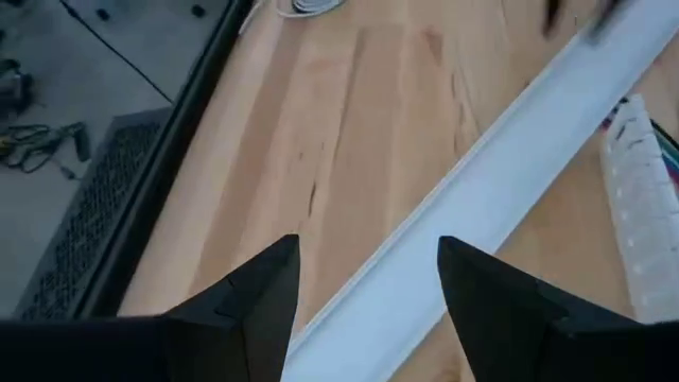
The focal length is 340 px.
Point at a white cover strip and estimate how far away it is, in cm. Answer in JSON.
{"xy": [364, 333], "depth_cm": 20.1}
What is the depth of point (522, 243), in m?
0.206
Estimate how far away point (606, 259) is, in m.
0.190
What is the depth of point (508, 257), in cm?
20.4
